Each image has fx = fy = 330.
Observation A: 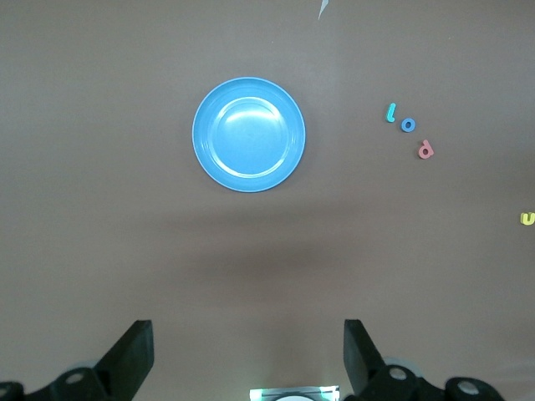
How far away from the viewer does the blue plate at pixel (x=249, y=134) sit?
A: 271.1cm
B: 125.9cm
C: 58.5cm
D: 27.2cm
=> C: 58.5cm
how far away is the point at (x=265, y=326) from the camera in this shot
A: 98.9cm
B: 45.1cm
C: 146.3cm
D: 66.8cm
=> D: 66.8cm
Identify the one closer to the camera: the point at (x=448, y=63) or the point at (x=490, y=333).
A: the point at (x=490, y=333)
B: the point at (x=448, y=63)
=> B: the point at (x=448, y=63)
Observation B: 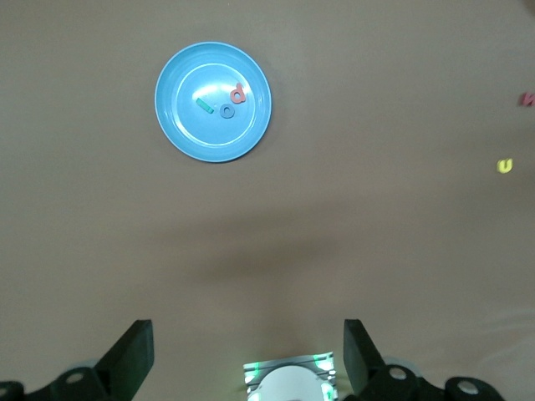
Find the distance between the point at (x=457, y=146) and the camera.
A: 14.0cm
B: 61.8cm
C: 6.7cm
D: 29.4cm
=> B: 61.8cm
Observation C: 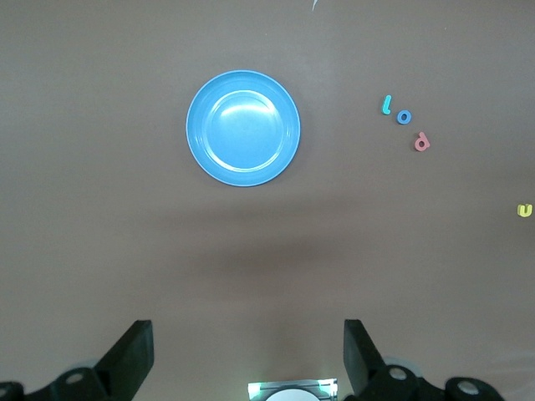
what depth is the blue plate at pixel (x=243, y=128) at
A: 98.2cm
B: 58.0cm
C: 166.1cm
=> B: 58.0cm
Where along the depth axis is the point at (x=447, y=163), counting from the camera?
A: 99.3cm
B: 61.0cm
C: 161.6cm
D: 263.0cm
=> B: 61.0cm
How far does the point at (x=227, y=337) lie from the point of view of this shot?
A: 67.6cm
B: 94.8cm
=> A: 67.6cm
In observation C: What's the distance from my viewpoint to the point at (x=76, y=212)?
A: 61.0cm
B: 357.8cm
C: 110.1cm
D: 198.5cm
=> A: 61.0cm
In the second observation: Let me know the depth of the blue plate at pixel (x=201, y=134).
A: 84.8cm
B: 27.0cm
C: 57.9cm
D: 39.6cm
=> C: 57.9cm
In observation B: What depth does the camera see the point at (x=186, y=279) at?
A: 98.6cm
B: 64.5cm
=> B: 64.5cm
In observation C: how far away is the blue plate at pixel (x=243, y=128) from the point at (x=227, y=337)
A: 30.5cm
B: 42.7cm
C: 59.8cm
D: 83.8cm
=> B: 42.7cm
